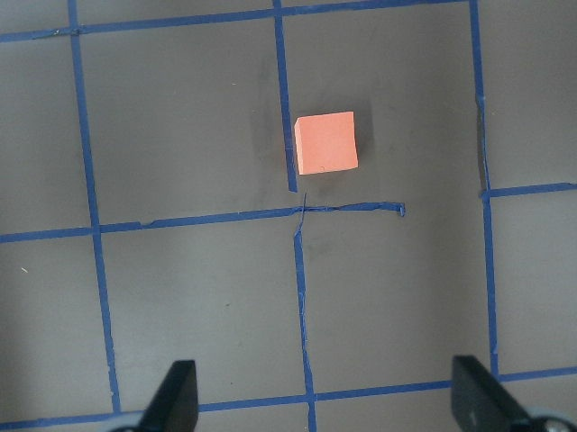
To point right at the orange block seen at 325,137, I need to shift 0.024m right and 0.114m up.
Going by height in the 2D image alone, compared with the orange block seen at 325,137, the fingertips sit lower.
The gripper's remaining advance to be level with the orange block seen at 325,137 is 0.308m.
